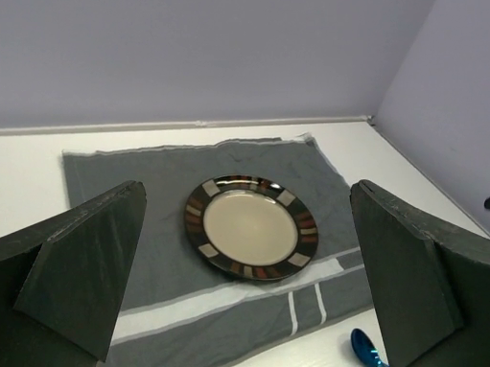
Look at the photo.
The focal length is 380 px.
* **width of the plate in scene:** 22.0 cm
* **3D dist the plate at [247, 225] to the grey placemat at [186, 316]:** 18.3 cm
